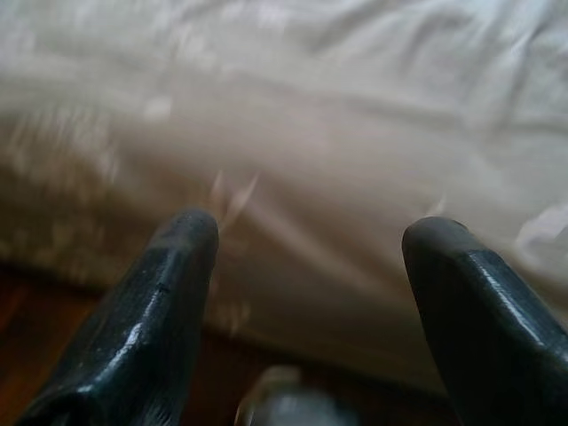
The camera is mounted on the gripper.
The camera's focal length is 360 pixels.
How much farther from the camera is point (x=102, y=271) than point (x=86, y=107)?
4.7 inches
How much farther from the camera is point (x=372, y=194) than point (x=493, y=299)?
8.1 inches
How much farther from the camera is point (x=536, y=73) than point (x=303, y=161)?
2.7 inches
